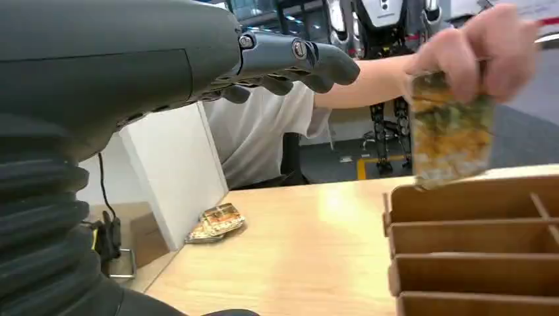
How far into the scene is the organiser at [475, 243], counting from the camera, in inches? About 7.8 inches
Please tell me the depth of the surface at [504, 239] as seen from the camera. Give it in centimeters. About 19.1 centimeters
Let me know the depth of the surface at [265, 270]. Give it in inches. About 14.5 inches
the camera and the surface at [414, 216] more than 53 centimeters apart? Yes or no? No
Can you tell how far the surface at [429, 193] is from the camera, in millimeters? About 227 millimeters
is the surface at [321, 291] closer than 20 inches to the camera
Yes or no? Yes
